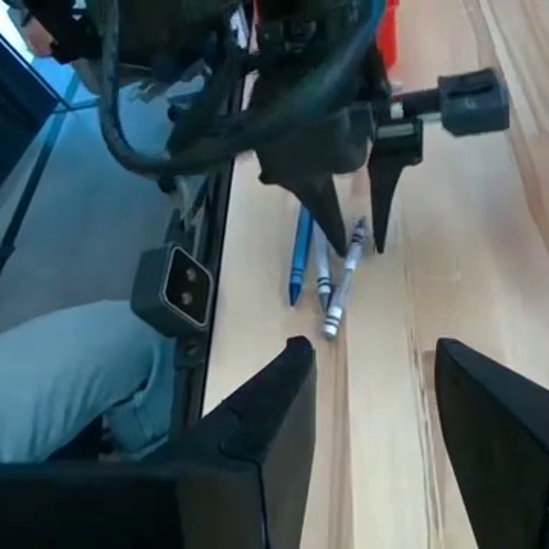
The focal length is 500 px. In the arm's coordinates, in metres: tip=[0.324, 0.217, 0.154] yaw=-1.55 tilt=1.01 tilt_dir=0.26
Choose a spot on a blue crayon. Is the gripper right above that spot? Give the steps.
Blue crayon: pixel (298, 249)
Spot straight below the gripper: (477, 496)
Gap right in the picture ~ -0.095 m
Gap up in the picture ~ 0.162 m
Picture right, in the arm's axes = (cos(yaw), sin(yaw)) = (cos(-1.55), sin(-1.55)) = (0.021, -1.000)
Picture up, in the arm's axes = (-sin(yaw), cos(yaw)) = (1.000, 0.021)
Move = gap right * picture right + gap up * picture up = -0.095 * (0.021, -1.000) + 0.162 * (1.000, 0.021) = (0.160, 0.098) m
New position = tip + move = (0.324, 0.217) + (0.160, 0.098) = (0.484, 0.315) m
Length of the move = sqrt(0.160**2 + 0.098**2) = 0.188 m
Lined up (within 0.02 m)? 0.188 >= 0.02, so no
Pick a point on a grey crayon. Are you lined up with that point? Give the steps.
Grey crayon: pixel (337, 304)
Spot straight below the gripper: (477, 496)
Gap right in the picture ~ -0.068 m
Gap up in the picture ~ 0.114 m
Picture right, in the arm's axes = (cos(yaw), sin(yaw)) = (cos(-1.55), sin(-1.55)) = (0.021, -1.000)
Picture up, in the arm's axes = (-sin(yaw), cos(yaw)) = (1.000, 0.021)
Move = gap right * picture right + gap up * picture up = -0.068 * (0.021, -1.000) + 0.114 * (1.000, 0.021) = (0.113, 0.070) m
New position = tip + move = (0.324, 0.217) + (0.113, 0.070) = (0.437, 0.287) m
Length of the move = sqrt(0.113**2 + 0.070**2) = 0.133 m
Lined up (within 0.02 m)? 0.133 >= 0.02, so no
